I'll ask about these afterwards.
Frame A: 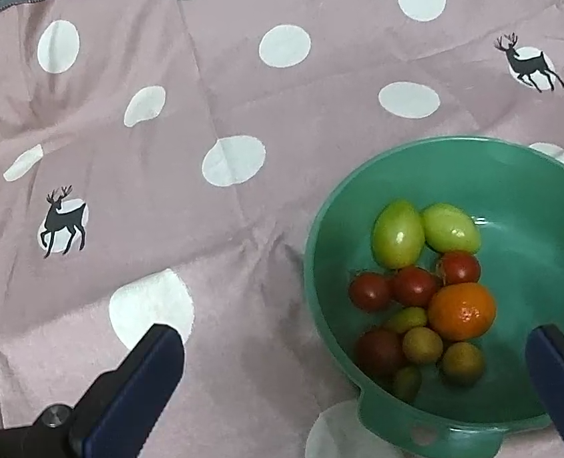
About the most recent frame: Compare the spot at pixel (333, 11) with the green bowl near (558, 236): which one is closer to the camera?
the green bowl near (558, 236)

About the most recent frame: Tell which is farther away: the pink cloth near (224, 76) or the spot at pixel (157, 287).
the pink cloth near (224, 76)

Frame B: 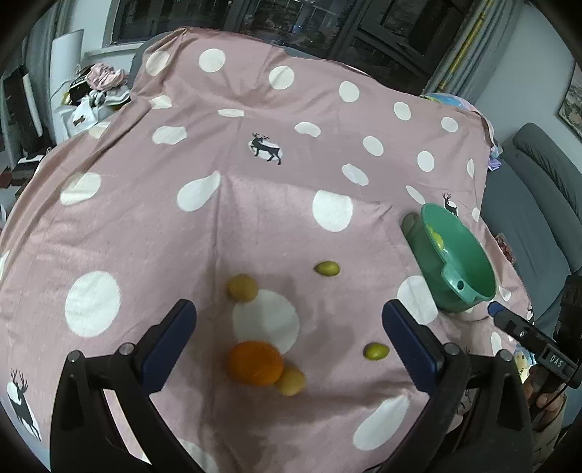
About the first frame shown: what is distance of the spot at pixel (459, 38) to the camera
477 mm

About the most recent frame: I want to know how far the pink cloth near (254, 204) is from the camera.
280 mm

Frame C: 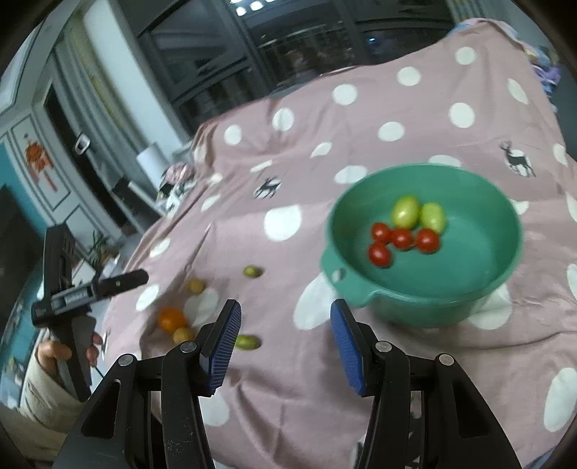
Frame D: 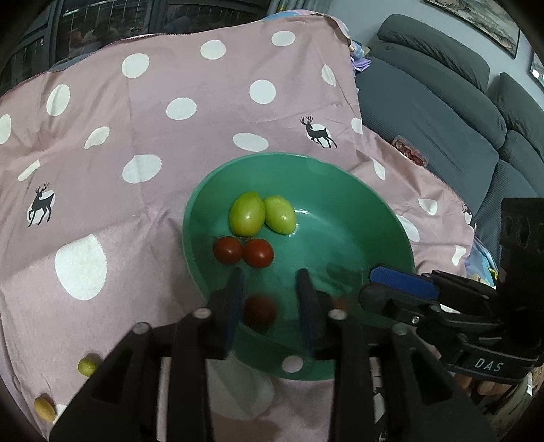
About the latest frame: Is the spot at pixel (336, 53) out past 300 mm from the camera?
yes

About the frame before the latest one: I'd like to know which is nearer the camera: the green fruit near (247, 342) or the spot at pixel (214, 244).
the green fruit near (247, 342)

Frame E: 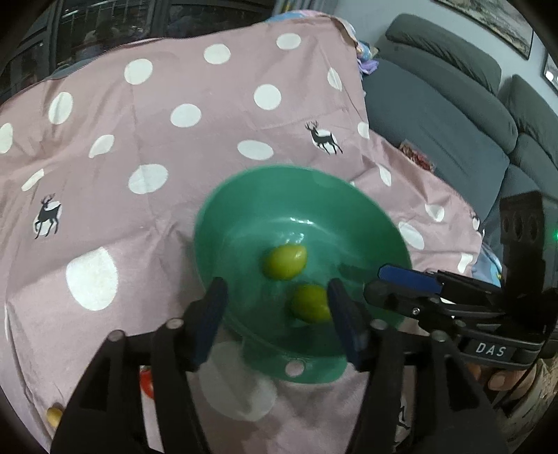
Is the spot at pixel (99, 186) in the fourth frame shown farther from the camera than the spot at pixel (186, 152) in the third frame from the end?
no

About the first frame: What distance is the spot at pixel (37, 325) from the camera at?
295 mm

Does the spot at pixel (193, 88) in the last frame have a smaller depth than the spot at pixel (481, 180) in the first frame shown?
no

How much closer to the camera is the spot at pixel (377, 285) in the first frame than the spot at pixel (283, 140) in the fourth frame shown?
142 mm

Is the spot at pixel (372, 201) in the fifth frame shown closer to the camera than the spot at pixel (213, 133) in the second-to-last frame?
yes

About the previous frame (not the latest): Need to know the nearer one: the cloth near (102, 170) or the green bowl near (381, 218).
the green bowl

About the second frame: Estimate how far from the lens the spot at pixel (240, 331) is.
189 mm

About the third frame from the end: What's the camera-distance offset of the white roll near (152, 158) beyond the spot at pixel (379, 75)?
624 mm

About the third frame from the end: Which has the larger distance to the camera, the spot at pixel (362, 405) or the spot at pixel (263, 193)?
the spot at pixel (263, 193)

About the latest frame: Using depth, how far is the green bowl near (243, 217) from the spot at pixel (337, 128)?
411 mm

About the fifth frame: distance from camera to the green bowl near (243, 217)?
246 mm

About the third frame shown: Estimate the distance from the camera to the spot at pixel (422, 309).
133 mm

